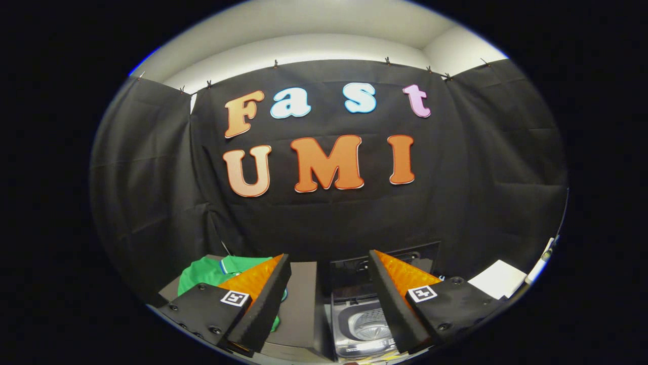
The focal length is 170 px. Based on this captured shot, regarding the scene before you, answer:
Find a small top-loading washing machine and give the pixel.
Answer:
(360, 324)

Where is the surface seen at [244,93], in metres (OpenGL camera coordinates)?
(-0.562, 0.747, -0.828)

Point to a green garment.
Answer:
[210,274]

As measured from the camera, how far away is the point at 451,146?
0.855 meters

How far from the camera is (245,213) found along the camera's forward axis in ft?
3.266

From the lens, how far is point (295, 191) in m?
0.943

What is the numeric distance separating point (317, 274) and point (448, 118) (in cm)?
128.3

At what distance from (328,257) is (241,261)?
2.284ft

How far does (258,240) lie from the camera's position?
1.038 meters

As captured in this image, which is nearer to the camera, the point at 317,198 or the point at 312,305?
the point at 312,305

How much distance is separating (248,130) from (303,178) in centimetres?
49.4

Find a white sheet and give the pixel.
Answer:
(498,279)

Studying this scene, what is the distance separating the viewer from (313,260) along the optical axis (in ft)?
3.376

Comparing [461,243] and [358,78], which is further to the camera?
[461,243]

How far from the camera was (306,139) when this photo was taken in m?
0.876

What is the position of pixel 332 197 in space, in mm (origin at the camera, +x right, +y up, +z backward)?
(27, -54, -942)

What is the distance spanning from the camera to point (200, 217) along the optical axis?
0.875m

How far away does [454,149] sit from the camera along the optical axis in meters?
0.855

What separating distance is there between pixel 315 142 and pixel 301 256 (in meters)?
0.833
